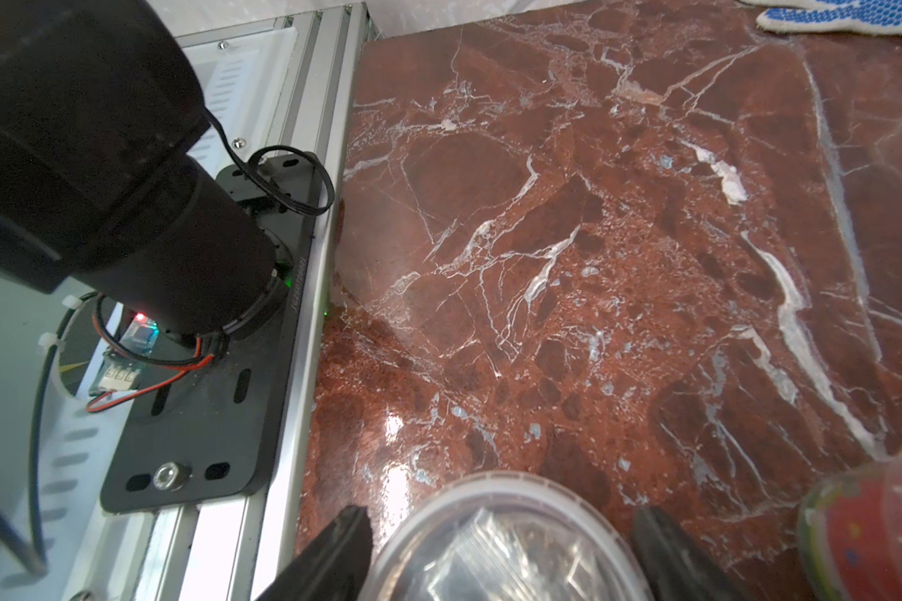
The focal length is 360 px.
The estimated depth of the lid at <506, 556> from the camera is 8 cm.
